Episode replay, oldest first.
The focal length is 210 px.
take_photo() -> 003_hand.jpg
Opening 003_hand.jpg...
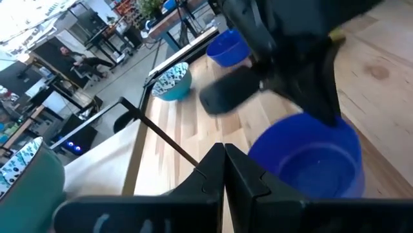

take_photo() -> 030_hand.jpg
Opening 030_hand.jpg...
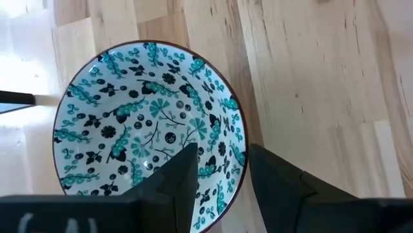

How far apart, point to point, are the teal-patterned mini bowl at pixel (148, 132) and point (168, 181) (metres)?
0.11 m
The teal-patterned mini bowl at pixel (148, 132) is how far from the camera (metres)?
0.16 m
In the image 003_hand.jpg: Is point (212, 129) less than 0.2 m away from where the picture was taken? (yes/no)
No
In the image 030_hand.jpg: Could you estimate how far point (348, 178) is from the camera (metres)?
0.14 m
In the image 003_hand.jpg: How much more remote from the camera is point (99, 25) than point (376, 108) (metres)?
4.25 m
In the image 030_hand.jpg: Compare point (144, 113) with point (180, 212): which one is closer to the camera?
Point (180, 212)
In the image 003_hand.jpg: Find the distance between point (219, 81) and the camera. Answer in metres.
0.17 m
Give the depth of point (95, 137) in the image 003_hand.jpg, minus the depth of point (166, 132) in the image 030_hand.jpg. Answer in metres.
3.18 m
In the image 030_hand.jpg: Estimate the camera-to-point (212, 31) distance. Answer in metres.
0.17 m
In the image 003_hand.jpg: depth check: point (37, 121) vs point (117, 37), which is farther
Point (117, 37)
